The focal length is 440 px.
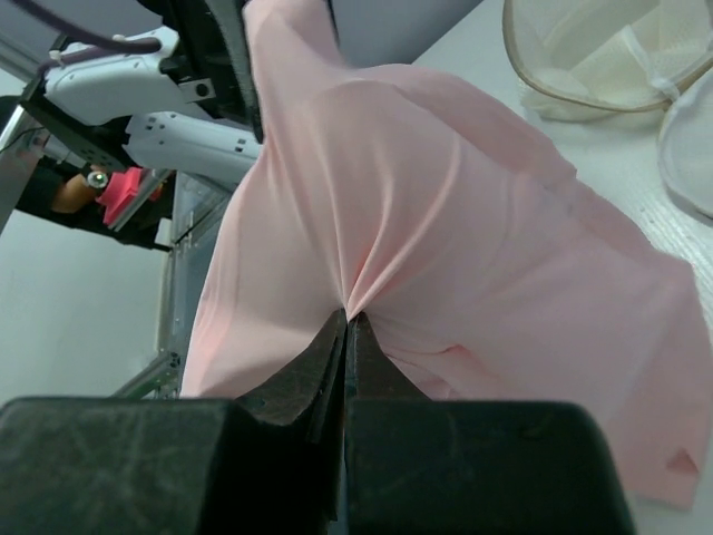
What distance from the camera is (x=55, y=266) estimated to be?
2.12 meters

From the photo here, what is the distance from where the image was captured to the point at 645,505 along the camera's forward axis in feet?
0.97

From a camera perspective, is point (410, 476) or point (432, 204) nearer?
point (410, 476)

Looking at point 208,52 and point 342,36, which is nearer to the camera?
point 208,52

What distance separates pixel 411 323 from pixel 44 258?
2.51 m

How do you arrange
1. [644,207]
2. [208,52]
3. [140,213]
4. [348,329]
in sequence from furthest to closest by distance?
[140,213], [644,207], [208,52], [348,329]

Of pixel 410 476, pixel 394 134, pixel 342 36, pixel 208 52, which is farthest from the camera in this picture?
pixel 342 36

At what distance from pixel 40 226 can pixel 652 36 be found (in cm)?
257.8

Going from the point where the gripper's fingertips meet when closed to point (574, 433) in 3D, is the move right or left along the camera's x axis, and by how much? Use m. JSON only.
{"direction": "right", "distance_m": 0.021}

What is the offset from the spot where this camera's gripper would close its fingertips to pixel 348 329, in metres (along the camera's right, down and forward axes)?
(0.001, -0.001, -0.027)

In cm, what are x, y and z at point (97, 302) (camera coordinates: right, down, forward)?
(-136.0, 18.9, 220.3)

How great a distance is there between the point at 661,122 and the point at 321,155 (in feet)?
1.27

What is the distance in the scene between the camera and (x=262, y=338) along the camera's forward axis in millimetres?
155

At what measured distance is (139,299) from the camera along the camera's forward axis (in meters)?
2.39

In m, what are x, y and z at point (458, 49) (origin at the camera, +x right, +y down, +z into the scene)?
(0.133, -0.309, 0.623)

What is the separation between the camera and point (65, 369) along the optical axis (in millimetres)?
1945

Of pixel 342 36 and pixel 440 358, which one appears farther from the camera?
pixel 342 36

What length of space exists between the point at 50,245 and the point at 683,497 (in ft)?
8.49

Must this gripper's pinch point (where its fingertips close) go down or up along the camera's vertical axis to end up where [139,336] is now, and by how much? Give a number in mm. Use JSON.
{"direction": "down", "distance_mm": 354}

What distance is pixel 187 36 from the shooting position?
20.3cm

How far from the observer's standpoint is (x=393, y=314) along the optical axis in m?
0.15

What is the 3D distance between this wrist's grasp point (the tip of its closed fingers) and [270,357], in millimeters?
30

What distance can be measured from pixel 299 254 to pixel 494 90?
48.8 centimetres

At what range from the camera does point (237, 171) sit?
486 mm

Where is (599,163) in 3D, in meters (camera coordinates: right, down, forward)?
(0.224, -0.097, 0.415)

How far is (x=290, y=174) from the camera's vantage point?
0.14m

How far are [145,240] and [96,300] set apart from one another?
37.75 inches
